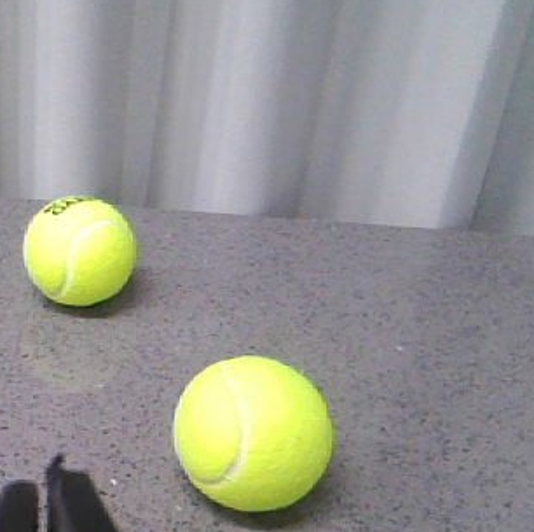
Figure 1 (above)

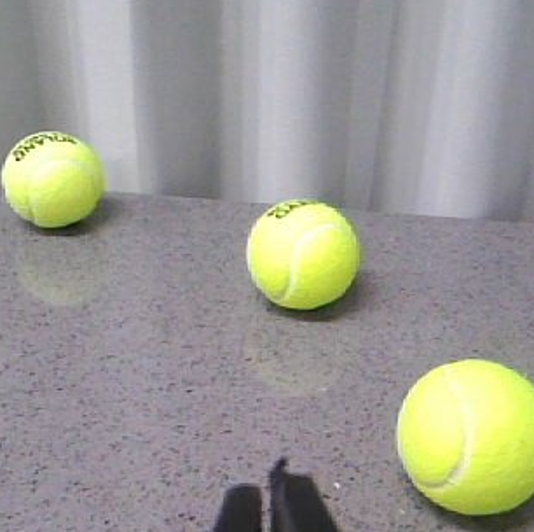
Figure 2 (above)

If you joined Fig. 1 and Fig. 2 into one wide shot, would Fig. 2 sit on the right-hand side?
No.
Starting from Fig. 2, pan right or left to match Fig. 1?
Right.
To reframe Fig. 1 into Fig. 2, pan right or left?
Left.
